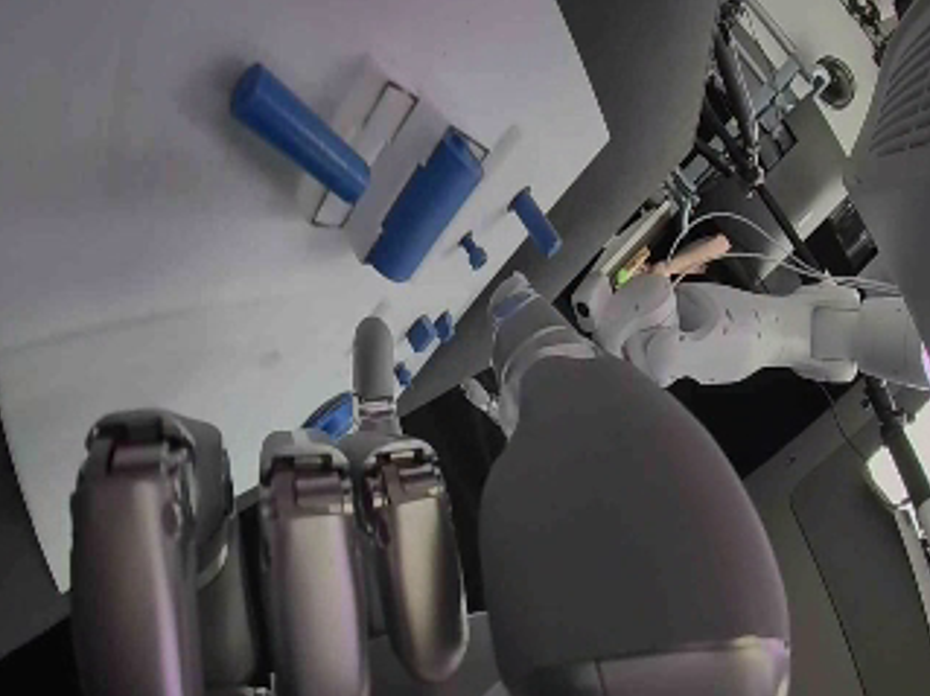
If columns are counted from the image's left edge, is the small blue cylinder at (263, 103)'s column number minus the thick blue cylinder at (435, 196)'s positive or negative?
negative
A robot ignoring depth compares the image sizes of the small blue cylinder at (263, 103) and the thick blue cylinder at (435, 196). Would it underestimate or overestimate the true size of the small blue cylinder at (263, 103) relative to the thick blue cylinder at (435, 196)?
overestimate
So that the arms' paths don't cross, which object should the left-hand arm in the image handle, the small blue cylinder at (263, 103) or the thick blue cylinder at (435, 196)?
the small blue cylinder
